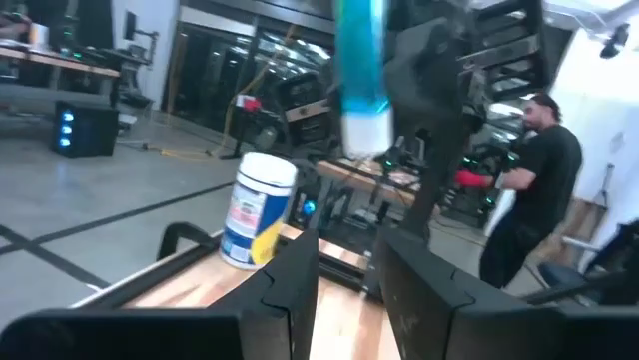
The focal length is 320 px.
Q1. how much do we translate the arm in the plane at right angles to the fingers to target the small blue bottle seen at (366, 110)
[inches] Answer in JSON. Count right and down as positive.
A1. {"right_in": 0.4, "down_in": -1.4}

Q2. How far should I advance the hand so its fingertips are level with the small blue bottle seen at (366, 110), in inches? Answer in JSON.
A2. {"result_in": 2.2}

